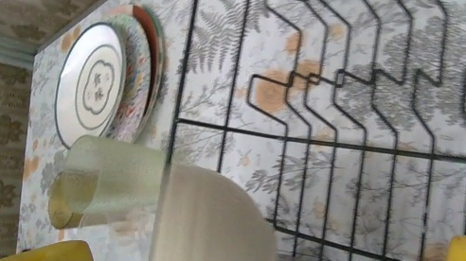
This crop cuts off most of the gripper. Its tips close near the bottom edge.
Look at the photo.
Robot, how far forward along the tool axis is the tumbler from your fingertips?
~224 mm

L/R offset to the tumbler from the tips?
left 155 mm

